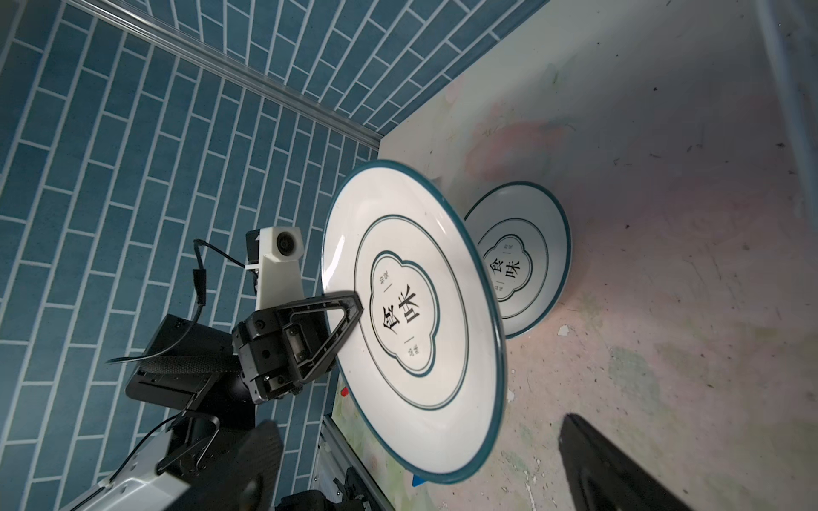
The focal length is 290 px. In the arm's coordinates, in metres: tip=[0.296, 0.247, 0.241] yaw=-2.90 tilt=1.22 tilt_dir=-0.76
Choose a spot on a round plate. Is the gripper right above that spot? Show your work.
Round plate: pixel (421, 357)
Going straight down, the gripper lands at: (668, 420)
Error right in the picture ~ -0.055 m
Error up in the picture ~ 0.033 m
Picture right, in the arm's axes = (cos(yaw), sin(yaw)) = (cos(-2.90), sin(-2.90)) = (-0.971, -0.239)
Picture up, in the arm's axes = (-sin(yaw), cos(yaw)) = (0.239, -0.971)
Move = error right * picture right + error up * picture up = -0.055 * (-0.971, -0.239) + 0.033 * (0.239, -0.971) = (0.061, -0.019) m
Goal = tip + move = (0.296, 0.247) + (0.061, -0.019) = (0.357, 0.228) m
Distance to move = sqrt(0.061**2 + (-0.019)**2) = 0.064 m
Lined up (within 0.02 m)? 0.064 >= 0.02, so no
